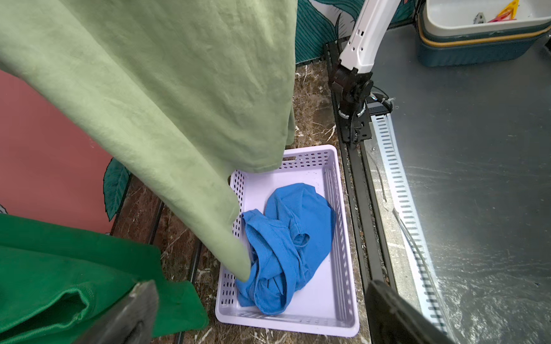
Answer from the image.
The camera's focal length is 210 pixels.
Could you estimate how much farther the spot at <192, 333> is from the camera than the spot at <274, 150>?
1: 4.4 centimetres 2: 14.2 centimetres 3: 7.9 centimetres 4: 2.5 centimetres

3

Judging by depth only, is the spot at <432, 237> nearer to the viewer than the spot at <96, 13>?
1: Yes 2: No

2

Is the spot at <94, 83> in front of the spot at <263, 64>, as seen from the camera?
1: No 2: Yes

2

